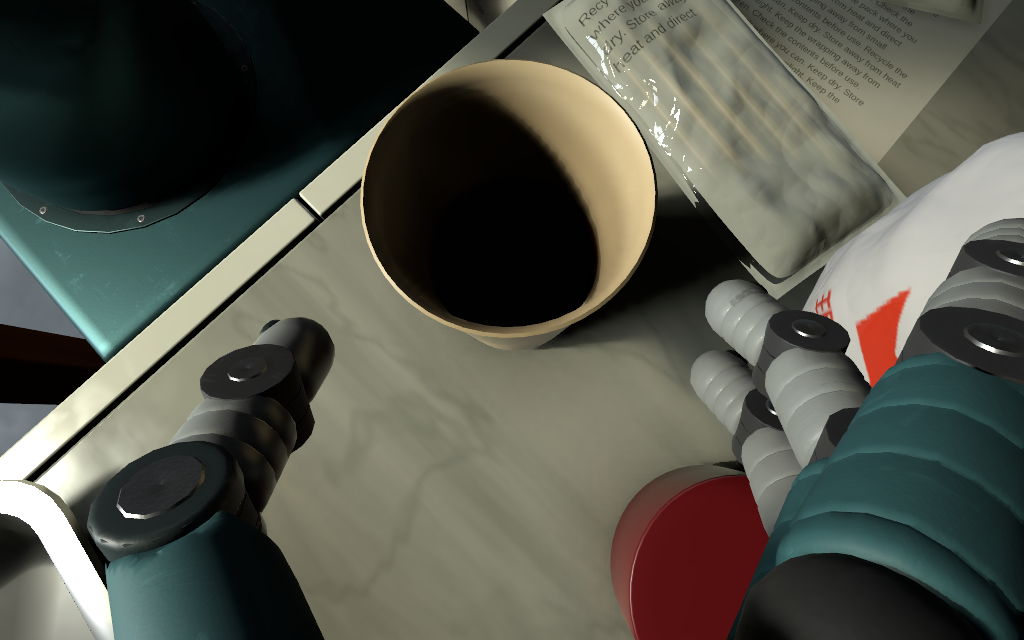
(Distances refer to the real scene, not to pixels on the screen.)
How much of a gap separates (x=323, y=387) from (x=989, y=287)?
23.5 cm

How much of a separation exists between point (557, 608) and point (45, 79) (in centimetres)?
33.4

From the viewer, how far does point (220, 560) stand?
0.258 ft

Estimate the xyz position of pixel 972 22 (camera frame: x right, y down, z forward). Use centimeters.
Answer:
(24.4, -15.8, 27.4)

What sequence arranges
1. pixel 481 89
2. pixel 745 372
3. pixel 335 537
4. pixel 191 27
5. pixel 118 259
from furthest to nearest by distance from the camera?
pixel 118 259
pixel 191 27
pixel 335 537
pixel 481 89
pixel 745 372

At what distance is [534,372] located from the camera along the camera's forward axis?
0.802 feet

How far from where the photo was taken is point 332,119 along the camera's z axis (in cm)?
33.3

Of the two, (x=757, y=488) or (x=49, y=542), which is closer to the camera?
(x=757, y=488)

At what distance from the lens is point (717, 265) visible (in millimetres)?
252

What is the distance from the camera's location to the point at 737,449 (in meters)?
0.132

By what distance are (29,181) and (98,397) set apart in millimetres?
131

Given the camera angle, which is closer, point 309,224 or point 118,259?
point 309,224

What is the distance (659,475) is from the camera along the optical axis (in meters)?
0.234

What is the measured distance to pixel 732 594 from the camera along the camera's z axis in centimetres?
18.6

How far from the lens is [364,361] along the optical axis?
247 millimetres

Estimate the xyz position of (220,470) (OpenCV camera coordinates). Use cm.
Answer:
(-5.2, 2.7, 9.3)

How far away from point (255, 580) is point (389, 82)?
0.327 meters

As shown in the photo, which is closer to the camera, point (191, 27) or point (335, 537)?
point (335, 537)

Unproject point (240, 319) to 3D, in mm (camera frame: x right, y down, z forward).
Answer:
(-133, 0, 252)

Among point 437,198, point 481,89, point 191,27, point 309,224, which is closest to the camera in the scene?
point 481,89

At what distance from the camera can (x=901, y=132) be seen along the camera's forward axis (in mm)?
263

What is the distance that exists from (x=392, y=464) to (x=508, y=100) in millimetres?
164

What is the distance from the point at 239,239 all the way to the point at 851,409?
1.083 ft
